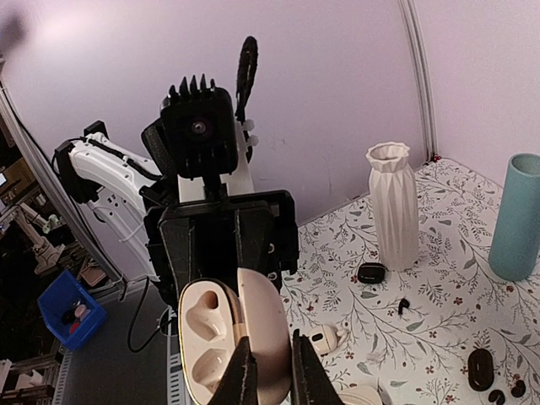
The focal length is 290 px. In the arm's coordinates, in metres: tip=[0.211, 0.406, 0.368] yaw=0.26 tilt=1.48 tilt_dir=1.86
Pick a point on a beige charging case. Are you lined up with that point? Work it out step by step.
Beige charging case: pixel (214, 316)
Where the gripper would land if it went straight down: (274, 348)
Gap right in the image ≈ -0.021 m
Gap up in the image ≈ 0.012 m
Image right, in the arm's axes = (cos(yaw), sin(yaw)) = (cos(0.26), sin(0.26)) = (0.966, 0.257)
Image up, in the arm's axes = (-sin(yaw), cos(yaw)) = (-0.257, 0.966)
Move = gap right × image right + gap up × image up = -0.021 × (0.966, 0.257) + 0.012 × (-0.257, 0.966) = (-0.023, 0.006) m
New position = tip + move = (0.211, 0.406) + (-0.023, 0.006) = (0.188, 0.412) m
Distance to move = √((-0.023)² + 0.006²) = 0.024 m
Lined up (within 0.02 m)? 0.024 ≥ 0.02, so no
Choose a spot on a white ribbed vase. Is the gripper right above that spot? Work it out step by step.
White ribbed vase: pixel (392, 183)
Where the gripper would land if it went straight down: (274, 348)
Gap right in the image ≈ 0.142 m
Gap up in the image ≈ 0.313 m
Image right, in the arm's axes = (cos(yaw), sin(yaw)) = (cos(0.26), sin(0.26)) = (0.966, 0.257)
Image up, in the arm's axes = (-sin(yaw), cos(yaw)) = (-0.257, 0.966)
Move = gap right × image right + gap up × image up = 0.142 × (0.966, 0.257) + 0.313 × (-0.257, 0.966) = (0.057, 0.339) m
New position = tip + move = (0.211, 0.406) + (0.057, 0.339) = (0.268, 0.745) m
Distance to move = √(0.057² + 0.339²) = 0.344 m
Lined up (within 0.02 m)? 0.344 ≥ 0.02, so no
